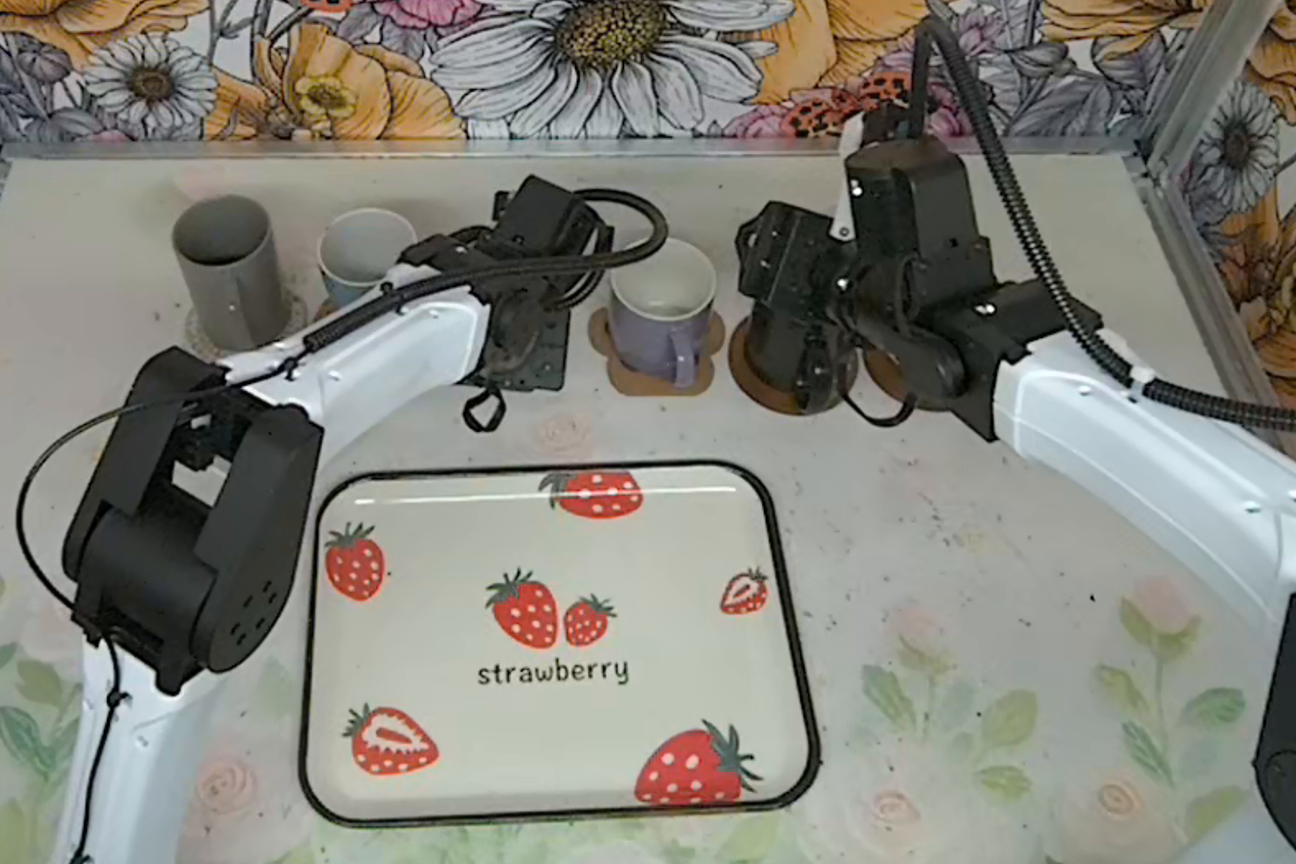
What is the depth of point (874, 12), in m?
1.174
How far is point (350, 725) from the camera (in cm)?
87.3
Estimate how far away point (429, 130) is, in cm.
127.7
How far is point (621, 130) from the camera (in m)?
1.284
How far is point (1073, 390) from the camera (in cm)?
59.0
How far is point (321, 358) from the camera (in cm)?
62.2
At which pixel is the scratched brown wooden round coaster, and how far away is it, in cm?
(741, 345), 107.5 cm
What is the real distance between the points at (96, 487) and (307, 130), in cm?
74.0
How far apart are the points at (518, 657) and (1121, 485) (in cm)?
47.0
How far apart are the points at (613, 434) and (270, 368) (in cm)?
48.4
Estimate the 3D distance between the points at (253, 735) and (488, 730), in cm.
16.3
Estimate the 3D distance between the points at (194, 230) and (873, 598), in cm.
60.8
